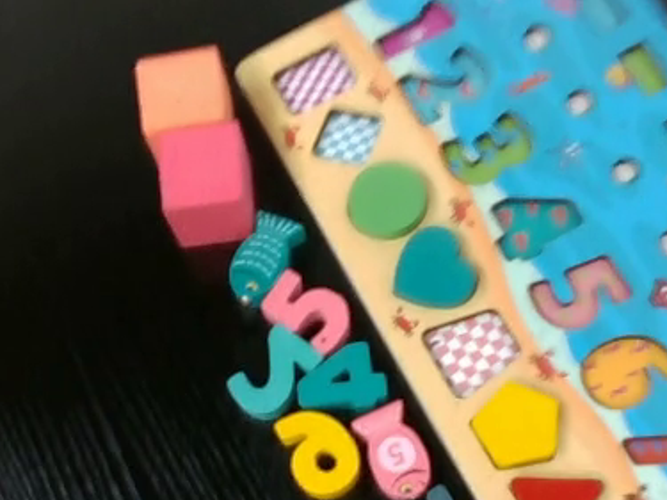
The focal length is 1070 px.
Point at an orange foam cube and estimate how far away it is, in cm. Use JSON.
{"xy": [184, 84], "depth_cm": 46.6}
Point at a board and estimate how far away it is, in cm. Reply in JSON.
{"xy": [607, 298], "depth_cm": 46.5}
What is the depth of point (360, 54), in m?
0.510
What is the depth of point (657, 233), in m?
0.474
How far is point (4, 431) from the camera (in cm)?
46.3
